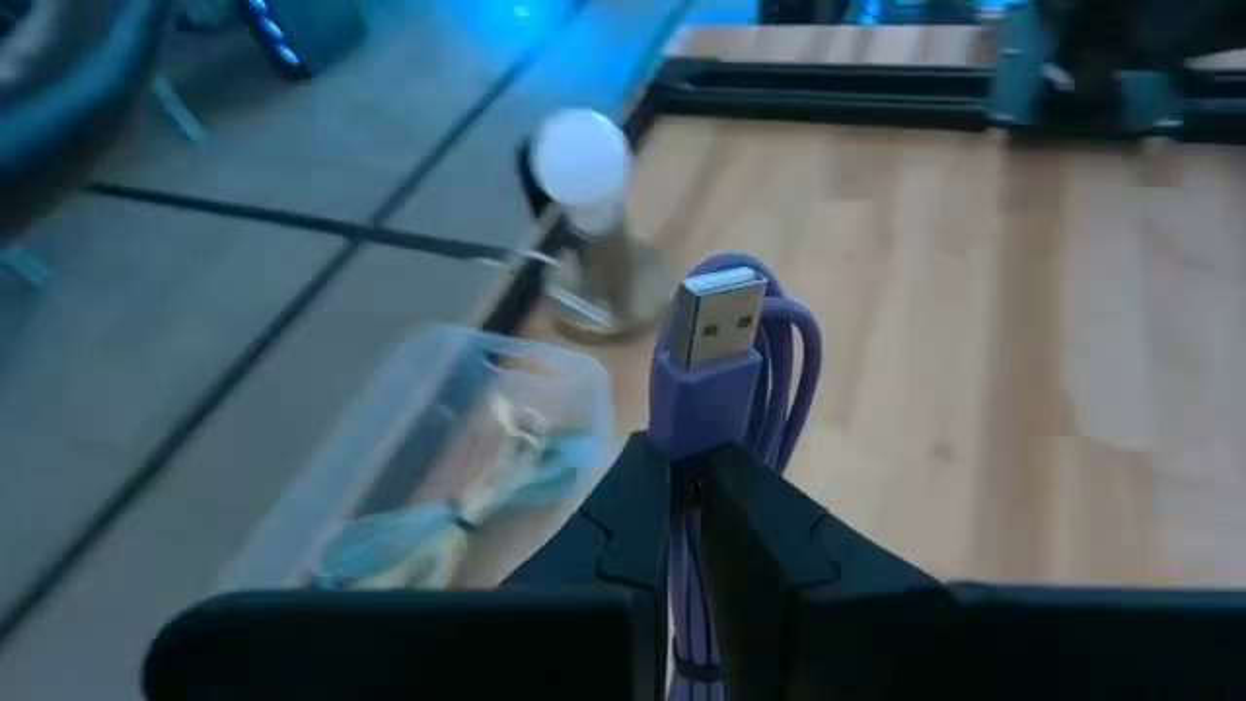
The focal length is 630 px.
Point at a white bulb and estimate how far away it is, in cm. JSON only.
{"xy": [581, 148], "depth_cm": 37.1}
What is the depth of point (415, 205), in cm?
221.2
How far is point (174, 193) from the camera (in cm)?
263.1
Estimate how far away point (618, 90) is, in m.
2.457
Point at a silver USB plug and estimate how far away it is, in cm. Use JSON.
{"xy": [715, 314], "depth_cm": 8.8}
